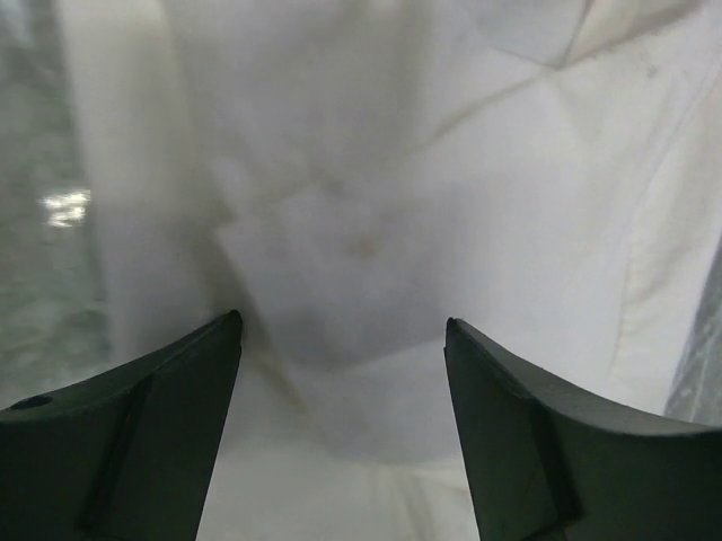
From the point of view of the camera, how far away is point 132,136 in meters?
0.130

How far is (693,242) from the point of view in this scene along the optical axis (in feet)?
0.751

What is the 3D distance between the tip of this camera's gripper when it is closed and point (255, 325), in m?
0.032

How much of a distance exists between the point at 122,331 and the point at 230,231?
0.047m

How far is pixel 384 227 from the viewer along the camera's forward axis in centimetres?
16.5

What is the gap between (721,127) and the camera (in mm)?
216

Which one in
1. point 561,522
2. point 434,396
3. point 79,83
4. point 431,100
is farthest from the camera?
point 434,396

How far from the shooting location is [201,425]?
115mm

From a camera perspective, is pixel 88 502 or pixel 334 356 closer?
pixel 88 502

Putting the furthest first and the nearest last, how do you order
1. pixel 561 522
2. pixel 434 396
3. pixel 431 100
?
pixel 434 396, pixel 431 100, pixel 561 522

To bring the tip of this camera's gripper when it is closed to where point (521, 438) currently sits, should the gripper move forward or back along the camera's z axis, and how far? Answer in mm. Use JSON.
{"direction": "back", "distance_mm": 69}

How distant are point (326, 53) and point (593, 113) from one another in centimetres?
11.9

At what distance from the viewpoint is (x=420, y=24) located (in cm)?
15.2

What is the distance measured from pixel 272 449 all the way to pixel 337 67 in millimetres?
141

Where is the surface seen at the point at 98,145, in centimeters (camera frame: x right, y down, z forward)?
(-7.6, -3.7, 12.7)

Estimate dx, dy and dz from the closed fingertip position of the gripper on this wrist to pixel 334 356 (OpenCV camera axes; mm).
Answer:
(-4, 15, 21)

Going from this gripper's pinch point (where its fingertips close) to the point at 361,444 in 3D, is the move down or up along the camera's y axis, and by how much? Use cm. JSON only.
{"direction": "down", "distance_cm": 5.4}

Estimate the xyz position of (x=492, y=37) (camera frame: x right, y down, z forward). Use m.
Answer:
(0.049, -0.088, 0.163)

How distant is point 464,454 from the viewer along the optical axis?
124 mm

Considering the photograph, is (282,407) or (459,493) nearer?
(282,407)

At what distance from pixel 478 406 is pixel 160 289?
4.09 inches

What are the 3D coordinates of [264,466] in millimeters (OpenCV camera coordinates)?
(-37, 75, 171)

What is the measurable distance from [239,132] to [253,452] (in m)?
0.117

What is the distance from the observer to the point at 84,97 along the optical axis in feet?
0.405

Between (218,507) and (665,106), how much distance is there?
25.8cm

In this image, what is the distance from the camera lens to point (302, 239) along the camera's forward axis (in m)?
0.155
